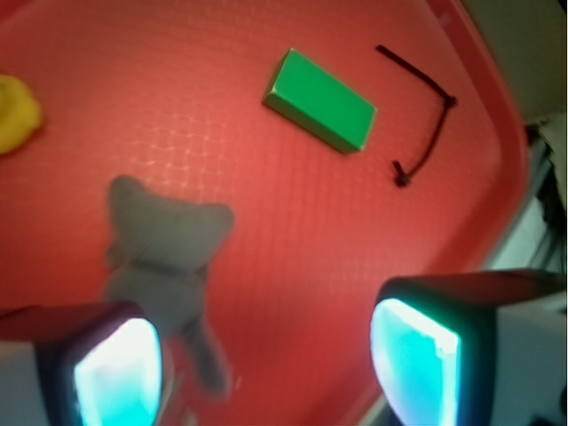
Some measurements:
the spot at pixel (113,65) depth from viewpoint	131mm
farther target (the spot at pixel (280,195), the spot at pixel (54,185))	the spot at pixel (280,195)
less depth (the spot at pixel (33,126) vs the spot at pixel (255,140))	the spot at pixel (33,126)
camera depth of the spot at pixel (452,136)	212mm
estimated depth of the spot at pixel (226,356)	149mm
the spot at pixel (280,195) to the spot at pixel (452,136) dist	149mm
